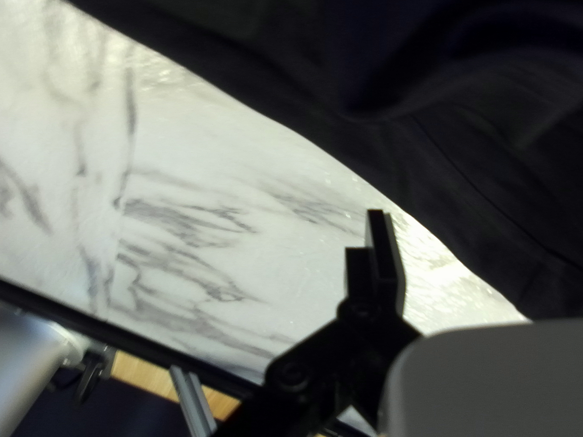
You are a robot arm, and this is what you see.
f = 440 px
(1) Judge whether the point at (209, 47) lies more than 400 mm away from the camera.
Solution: nope
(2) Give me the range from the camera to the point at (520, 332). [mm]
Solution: 72 mm
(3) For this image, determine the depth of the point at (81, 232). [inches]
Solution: 13.5 in
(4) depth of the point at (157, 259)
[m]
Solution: 0.343 m
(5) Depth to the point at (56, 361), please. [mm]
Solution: 472 mm
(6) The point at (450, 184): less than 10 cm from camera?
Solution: nope
